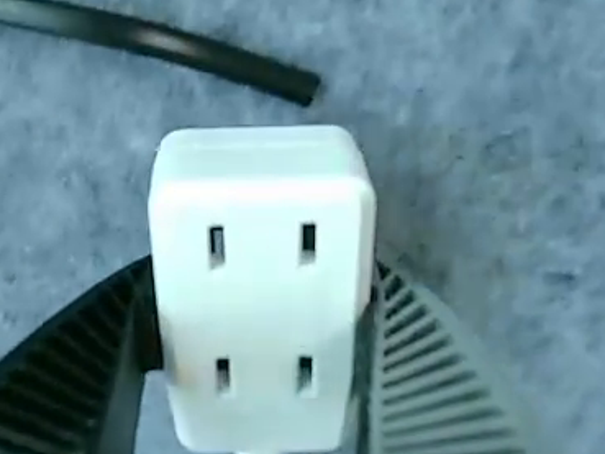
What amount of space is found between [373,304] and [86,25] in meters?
0.062

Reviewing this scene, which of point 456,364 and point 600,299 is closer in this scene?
point 456,364

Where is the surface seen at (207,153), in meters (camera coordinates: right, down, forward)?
(-0.014, -0.011, 0.108)

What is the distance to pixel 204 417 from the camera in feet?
0.406

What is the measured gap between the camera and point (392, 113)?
0.407ft

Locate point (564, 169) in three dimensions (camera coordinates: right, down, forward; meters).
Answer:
(0.043, -0.010, 0.129)

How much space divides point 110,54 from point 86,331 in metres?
0.046

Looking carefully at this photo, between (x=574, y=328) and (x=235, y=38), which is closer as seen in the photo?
(x=235, y=38)

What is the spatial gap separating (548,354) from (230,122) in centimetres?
7.4

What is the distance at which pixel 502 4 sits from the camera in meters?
0.116

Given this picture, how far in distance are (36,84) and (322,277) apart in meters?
0.059

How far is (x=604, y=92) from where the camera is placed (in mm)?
123

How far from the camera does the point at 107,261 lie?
13.7 centimetres

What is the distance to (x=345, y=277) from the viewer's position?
0.109 m

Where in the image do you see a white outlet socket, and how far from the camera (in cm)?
(259,277), 10.9 cm

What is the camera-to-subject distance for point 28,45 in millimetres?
119

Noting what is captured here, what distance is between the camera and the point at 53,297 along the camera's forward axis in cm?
14.1

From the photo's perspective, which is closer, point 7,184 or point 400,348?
point 400,348
